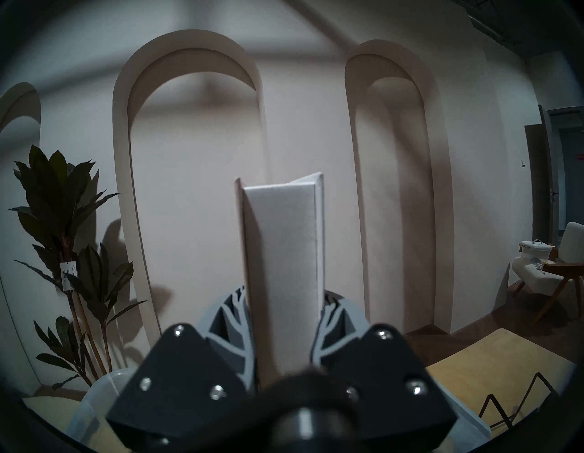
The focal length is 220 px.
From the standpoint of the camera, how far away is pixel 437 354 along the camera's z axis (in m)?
1.41

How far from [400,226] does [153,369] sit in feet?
5.86

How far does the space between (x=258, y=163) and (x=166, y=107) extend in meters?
0.64

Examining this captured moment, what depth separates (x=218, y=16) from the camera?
3.431 feet

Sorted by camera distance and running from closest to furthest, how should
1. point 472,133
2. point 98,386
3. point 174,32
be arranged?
point 98,386 < point 174,32 < point 472,133

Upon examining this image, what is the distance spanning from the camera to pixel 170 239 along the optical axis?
1.27 meters

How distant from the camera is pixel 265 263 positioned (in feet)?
0.33

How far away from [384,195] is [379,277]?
2.002ft

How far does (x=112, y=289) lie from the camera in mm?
948

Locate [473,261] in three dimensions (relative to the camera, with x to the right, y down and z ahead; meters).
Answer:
(1.480, 0.291, 1.572)

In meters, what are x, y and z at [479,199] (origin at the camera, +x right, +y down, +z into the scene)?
(1.516, -0.199, 1.542)

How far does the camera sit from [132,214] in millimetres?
1157

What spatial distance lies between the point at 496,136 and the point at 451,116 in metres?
0.61

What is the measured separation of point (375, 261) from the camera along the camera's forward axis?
1587 mm

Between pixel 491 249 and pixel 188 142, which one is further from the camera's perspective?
pixel 491 249

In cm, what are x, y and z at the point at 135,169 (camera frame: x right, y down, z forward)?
(-87.9, -32.4, 119.6)

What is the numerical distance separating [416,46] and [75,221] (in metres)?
2.31

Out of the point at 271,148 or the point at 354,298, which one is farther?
the point at 354,298

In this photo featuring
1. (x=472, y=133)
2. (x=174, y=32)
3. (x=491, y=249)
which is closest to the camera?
(x=174, y=32)

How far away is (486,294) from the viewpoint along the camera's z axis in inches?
65.19

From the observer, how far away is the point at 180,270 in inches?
51.03

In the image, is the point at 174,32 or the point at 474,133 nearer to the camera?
the point at 174,32

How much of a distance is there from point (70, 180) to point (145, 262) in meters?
0.66
